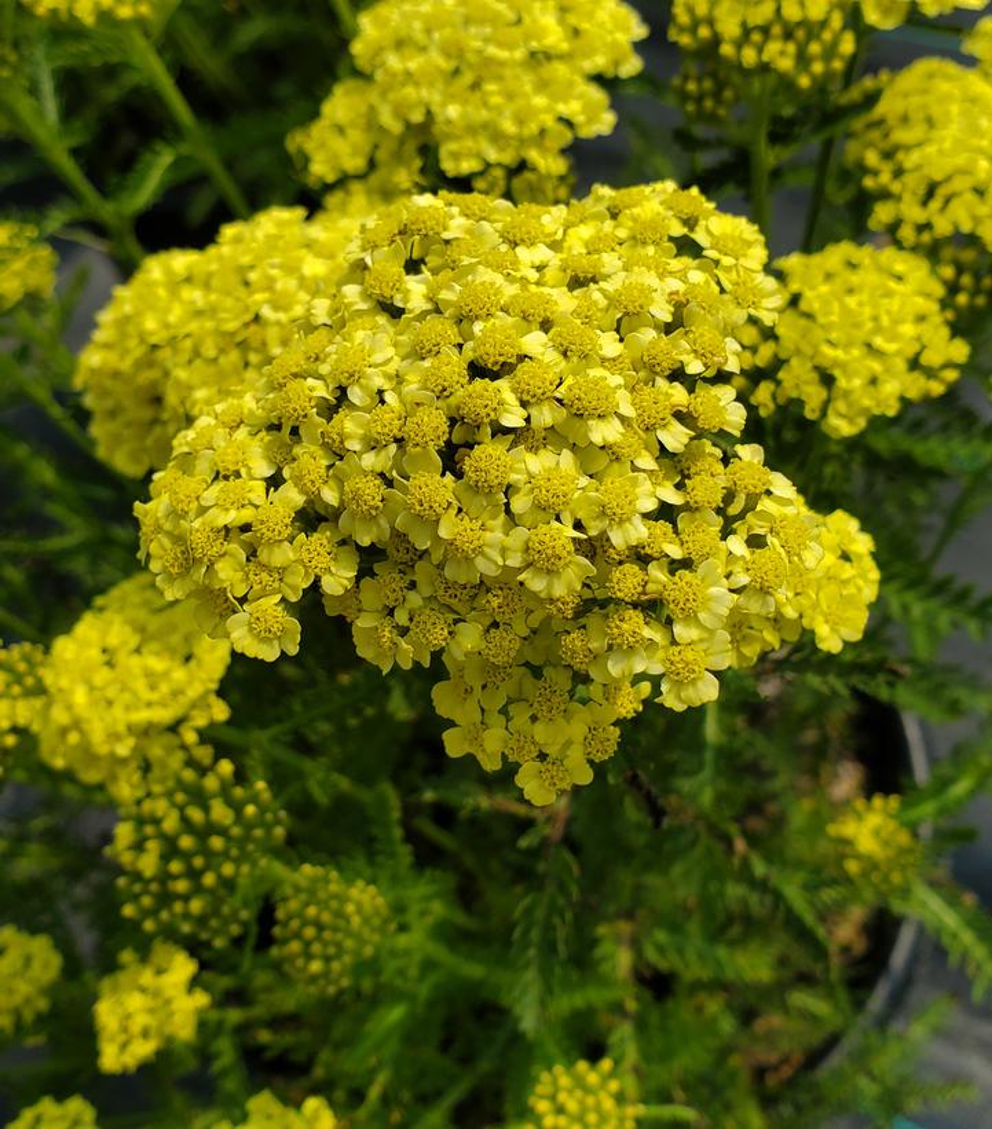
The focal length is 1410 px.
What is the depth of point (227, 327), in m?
0.229
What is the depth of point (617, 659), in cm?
18.5
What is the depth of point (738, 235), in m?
0.210
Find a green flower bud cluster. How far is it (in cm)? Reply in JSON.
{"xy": [194, 853], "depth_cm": 22.8}
